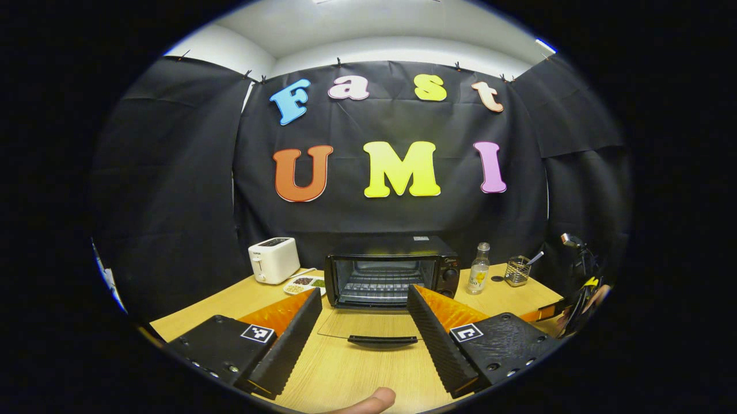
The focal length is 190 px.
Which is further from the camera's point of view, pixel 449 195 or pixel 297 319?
pixel 449 195

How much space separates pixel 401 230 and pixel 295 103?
92.9 centimetres

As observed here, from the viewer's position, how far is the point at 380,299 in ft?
1.400

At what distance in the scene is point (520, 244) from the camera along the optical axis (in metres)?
0.645

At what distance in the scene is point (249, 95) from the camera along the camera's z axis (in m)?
0.757

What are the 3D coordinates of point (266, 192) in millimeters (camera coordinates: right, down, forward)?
(-490, -101, 811)

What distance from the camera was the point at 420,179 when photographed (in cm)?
77.3

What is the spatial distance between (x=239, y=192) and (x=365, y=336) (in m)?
0.931

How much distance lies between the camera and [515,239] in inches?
25.88

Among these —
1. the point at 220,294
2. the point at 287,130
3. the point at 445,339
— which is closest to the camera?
the point at 445,339

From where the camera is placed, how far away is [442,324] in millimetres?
79

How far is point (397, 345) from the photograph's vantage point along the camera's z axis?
0.852 feet

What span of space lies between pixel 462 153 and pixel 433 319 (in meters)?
0.849

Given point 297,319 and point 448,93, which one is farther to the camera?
point 448,93

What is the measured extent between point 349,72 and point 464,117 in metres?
0.702

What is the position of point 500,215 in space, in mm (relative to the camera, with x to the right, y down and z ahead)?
(623, 26, 691)

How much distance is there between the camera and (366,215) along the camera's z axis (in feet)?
2.613

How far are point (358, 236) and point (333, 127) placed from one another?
0.598m

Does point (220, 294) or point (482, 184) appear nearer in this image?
point (220, 294)

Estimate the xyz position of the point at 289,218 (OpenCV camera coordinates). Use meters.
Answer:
(-0.356, 0.042, 0.814)

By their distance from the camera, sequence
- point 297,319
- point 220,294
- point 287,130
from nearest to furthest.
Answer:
point 297,319, point 220,294, point 287,130

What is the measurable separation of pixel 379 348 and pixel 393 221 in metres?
0.581

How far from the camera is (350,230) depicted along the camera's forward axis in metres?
0.800
